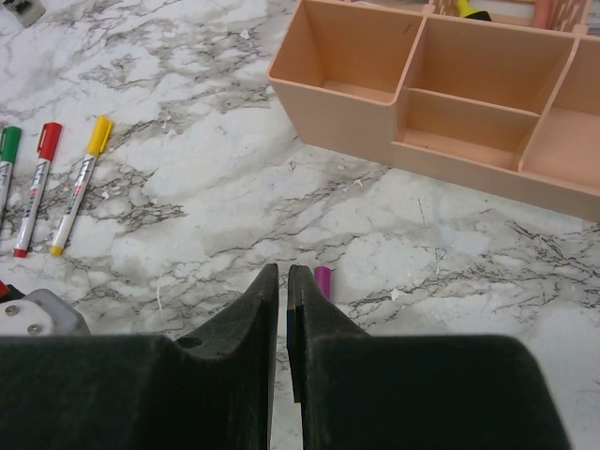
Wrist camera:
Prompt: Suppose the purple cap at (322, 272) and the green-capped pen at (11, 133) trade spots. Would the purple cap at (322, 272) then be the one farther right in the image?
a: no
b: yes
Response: a

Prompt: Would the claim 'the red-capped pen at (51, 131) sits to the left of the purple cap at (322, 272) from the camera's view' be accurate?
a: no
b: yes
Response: b

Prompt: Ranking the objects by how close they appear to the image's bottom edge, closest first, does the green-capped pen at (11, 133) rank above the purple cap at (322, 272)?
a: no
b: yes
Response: a

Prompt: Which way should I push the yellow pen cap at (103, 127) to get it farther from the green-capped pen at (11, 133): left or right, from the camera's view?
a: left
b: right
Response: b

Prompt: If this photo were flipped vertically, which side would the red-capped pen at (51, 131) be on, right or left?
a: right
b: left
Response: b

